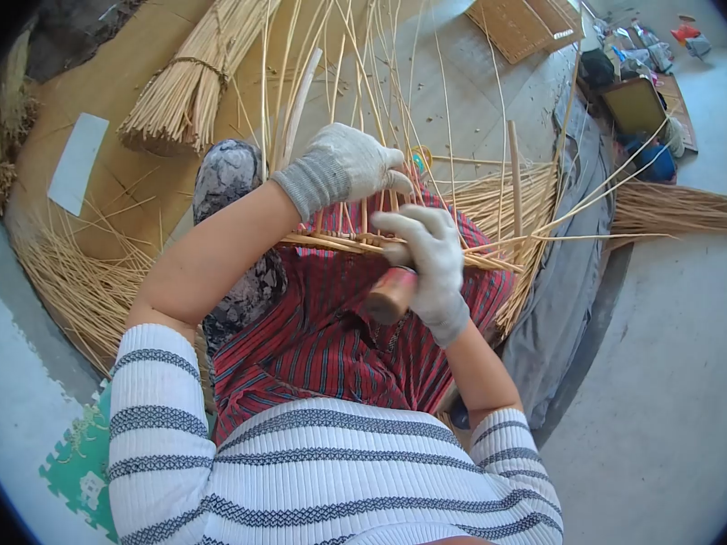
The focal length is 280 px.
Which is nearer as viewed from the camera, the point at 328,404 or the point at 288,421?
the point at 288,421

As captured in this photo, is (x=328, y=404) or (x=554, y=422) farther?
(x=554, y=422)

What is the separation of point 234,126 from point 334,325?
0.66 meters

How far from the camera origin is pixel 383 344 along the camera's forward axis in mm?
506

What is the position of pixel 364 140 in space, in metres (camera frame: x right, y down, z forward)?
(0.000, -0.150, 0.294)

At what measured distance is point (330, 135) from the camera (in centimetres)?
28.4

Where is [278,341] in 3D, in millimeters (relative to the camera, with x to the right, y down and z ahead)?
(-129, 105, 401)

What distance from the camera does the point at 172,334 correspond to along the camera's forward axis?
0.21 m

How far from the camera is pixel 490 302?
504 millimetres

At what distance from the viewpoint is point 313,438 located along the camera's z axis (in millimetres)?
211

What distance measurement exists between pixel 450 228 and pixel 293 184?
0.17m

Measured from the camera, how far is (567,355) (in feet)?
3.58

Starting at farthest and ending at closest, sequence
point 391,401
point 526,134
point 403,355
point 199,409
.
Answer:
point 526,134
point 403,355
point 391,401
point 199,409

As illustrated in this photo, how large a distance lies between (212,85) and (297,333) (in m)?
0.68

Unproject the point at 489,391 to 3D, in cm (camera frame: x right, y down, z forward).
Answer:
(18.3, 17.7, 35.6)

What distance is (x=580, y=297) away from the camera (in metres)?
1.03

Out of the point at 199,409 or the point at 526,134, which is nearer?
the point at 199,409

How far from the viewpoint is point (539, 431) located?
41.33 inches

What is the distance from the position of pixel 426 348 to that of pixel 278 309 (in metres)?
0.28

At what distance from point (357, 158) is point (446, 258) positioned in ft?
0.47

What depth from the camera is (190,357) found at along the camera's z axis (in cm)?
21.4

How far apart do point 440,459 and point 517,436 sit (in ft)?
0.46

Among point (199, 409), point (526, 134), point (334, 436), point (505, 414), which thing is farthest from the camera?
point (526, 134)
